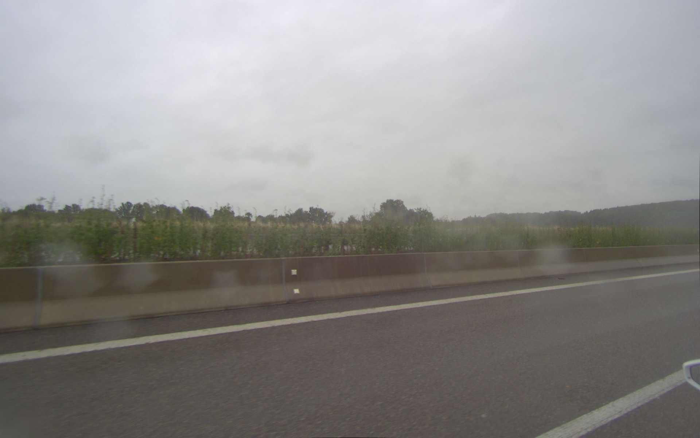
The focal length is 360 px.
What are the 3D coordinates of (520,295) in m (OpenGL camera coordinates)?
(3.50, -1.47, -7.50)

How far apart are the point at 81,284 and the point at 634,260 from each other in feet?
55.4

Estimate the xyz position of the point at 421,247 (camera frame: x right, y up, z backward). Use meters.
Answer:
(1.78, -0.64, -9.32)

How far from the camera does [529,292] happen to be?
788cm

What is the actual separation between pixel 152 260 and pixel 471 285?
22.2 ft

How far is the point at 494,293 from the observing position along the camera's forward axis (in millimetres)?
7538

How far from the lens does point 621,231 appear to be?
50.0ft

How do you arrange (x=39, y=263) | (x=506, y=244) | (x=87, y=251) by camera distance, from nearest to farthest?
(x=39, y=263) → (x=87, y=251) → (x=506, y=244)

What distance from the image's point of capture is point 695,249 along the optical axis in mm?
16930

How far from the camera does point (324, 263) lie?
7208mm

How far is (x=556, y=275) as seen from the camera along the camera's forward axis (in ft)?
34.4

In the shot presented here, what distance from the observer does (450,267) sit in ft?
29.3

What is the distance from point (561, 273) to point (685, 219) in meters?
14.0

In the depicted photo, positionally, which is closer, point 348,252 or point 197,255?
point 197,255

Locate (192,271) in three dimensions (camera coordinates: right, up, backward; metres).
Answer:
(-2.68, -0.79, -6.00)

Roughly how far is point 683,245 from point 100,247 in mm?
21935

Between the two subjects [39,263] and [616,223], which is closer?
[39,263]

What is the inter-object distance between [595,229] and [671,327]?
403 inches

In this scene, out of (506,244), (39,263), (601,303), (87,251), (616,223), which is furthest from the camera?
(616,223)

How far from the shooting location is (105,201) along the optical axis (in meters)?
6.21

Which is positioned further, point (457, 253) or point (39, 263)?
point (457, 253)

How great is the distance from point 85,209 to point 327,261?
14.0 ft

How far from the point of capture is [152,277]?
5.70 metres
